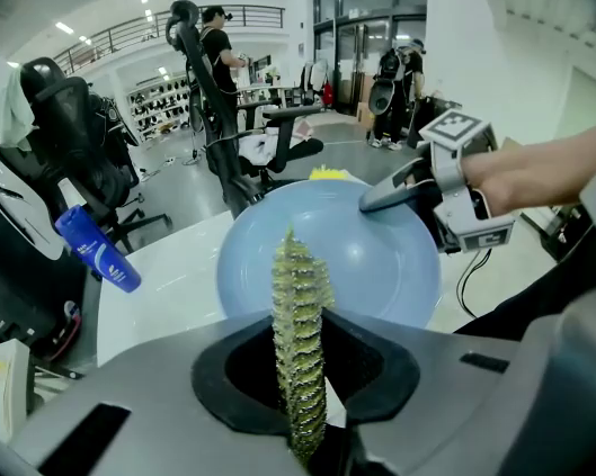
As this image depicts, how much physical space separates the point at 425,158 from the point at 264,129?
2.093 feet

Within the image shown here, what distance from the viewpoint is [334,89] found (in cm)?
344.8

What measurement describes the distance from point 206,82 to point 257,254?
0.67 metres

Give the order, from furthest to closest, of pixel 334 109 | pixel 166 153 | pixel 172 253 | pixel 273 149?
pixel 334 109 > pixel 166 153 > pixel 273 149 > pixel 172 253

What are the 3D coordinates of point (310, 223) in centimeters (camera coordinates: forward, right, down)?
(25.8, 1.9, -2.2)

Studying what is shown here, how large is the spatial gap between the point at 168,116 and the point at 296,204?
17.962 ft

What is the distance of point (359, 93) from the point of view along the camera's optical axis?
10.010 ft

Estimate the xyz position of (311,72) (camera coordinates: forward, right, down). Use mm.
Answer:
(3262, 351, -4301)

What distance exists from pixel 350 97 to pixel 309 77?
4.259 feet

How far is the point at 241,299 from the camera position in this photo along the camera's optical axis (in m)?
0.19

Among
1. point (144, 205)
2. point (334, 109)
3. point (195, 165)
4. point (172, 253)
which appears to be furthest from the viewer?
point (334, 109)

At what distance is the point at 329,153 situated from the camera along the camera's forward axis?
1.94 metres

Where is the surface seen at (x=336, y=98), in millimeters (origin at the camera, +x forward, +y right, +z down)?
(3566, 1011, -3652)

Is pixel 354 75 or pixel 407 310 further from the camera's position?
pixel 354 75

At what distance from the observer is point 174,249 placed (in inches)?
12.04

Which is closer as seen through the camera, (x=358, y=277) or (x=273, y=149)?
(x=358, y=277)

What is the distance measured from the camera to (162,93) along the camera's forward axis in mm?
2769

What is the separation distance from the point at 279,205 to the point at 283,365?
21.0cm

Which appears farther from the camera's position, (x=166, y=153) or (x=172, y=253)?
(x=166, y=153)

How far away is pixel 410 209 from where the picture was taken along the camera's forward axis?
0.19 metres

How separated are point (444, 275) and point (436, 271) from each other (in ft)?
0.54

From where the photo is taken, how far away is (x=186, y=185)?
1.44 meters

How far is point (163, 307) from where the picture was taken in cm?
23.5
